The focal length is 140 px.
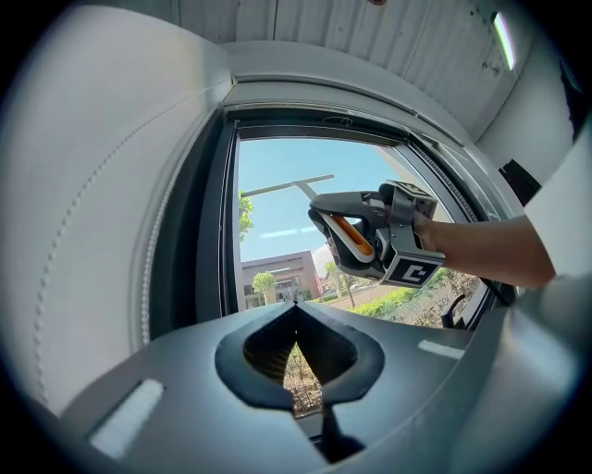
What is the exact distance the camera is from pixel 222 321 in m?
0.07

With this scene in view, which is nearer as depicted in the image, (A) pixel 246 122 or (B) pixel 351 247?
(B) pixel 351 247

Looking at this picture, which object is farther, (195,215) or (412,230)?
(195,215)

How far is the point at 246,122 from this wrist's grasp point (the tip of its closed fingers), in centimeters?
48.0

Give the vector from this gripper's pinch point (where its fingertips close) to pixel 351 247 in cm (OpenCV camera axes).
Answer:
(5.9, -3.7, 4.6)

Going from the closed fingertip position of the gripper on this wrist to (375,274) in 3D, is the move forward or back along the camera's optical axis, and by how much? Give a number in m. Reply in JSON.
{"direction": "forward", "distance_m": 0.039}

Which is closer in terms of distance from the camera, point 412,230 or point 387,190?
point 412,230

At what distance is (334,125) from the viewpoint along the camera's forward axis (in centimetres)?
40.4

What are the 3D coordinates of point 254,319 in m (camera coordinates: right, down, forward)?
(-0.024, 0.051, 0.073)

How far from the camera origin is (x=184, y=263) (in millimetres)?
129

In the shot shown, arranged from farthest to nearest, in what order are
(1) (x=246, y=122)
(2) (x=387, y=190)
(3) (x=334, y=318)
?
(1) (x=246, y=122) > (2) (x=387, y=190) > (3) (x=334, y=318)

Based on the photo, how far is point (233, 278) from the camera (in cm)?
16.3

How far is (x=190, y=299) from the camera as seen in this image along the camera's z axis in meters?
0.12

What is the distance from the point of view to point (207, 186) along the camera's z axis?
7.52 inches

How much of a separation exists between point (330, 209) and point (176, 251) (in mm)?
192

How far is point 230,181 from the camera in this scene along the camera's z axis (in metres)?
0.24

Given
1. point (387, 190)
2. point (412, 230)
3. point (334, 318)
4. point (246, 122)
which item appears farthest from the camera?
point (246, 122)

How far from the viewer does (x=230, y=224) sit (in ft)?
0.65

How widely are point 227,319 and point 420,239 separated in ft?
0.63

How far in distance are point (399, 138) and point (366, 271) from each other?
70.7cm

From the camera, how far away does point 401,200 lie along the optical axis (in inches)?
5.18

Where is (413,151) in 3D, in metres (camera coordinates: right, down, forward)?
(0.546, -0.381, 0.473)

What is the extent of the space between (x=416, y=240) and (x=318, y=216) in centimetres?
12.8

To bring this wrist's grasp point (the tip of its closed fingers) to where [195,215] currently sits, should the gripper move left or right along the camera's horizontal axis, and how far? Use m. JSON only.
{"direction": "left", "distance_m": 0.140}

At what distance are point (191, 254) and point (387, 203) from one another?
25.0 centimetres

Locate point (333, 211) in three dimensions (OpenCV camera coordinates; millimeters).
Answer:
(52, -30, 181)

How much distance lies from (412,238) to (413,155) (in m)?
0.67
